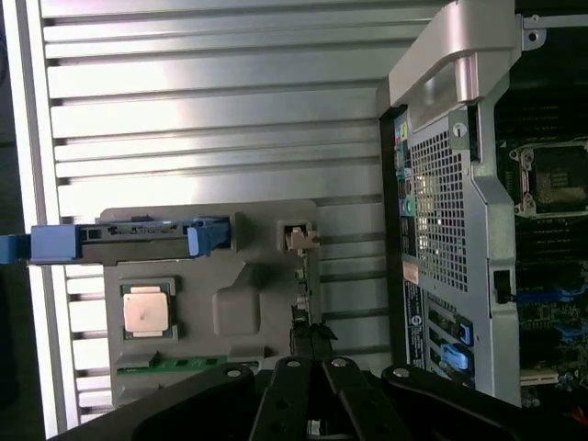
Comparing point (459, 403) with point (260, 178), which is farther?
point (260, 178)

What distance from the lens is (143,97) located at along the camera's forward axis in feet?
1.21

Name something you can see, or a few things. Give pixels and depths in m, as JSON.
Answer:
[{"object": "gpu", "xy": [299, 285], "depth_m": 0.302}, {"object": "open grey computer case", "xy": [450, 184], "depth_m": 0.250}]

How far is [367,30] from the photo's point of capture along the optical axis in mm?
366

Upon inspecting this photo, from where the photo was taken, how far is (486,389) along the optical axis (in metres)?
0.22

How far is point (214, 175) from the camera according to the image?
14.63 inches

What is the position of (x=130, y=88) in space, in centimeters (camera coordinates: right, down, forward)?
(-16.6, -13.9, 36.6)

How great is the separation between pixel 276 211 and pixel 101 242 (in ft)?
0.60

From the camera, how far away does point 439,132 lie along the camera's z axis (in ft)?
0.85

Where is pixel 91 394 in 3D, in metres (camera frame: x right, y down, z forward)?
(-0.212, 0.179, 0.376)

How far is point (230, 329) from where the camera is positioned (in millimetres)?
230

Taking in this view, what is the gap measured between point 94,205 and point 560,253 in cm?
47.9

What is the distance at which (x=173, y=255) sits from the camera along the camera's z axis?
21.7cm

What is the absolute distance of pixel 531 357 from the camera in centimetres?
36.6

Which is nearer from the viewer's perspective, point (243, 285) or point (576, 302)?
point (243, 285)

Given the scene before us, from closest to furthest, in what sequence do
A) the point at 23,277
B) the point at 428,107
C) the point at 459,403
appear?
the point at 459,403 < the point at 428,107 < the point at 23,277

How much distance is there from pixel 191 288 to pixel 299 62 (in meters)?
0.26

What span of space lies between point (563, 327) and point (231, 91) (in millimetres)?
418
